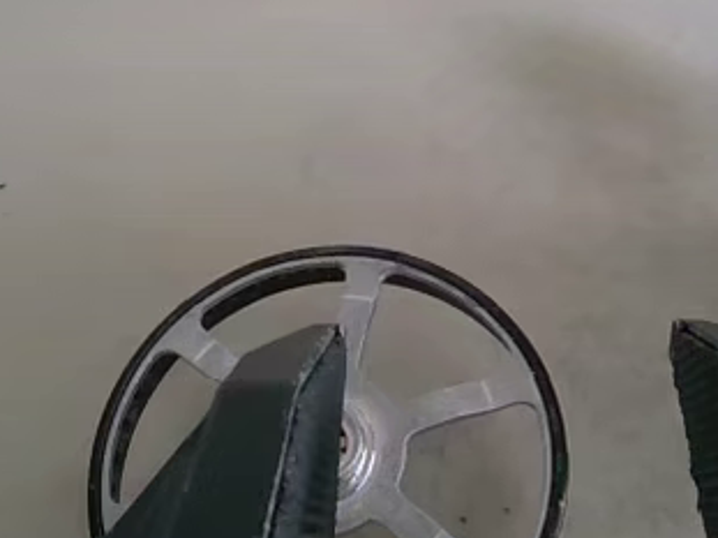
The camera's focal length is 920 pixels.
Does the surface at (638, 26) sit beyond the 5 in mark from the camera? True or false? True.
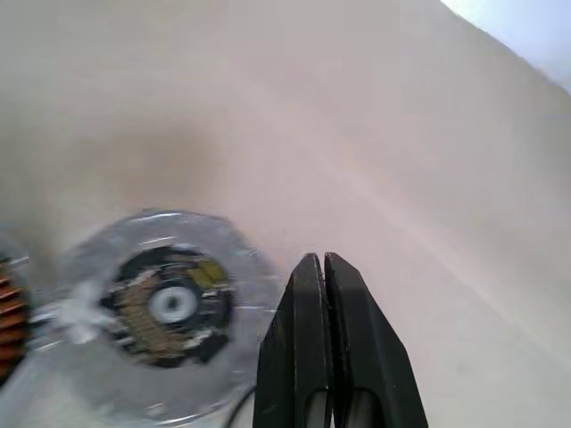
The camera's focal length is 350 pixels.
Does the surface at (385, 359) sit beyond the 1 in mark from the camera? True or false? True.
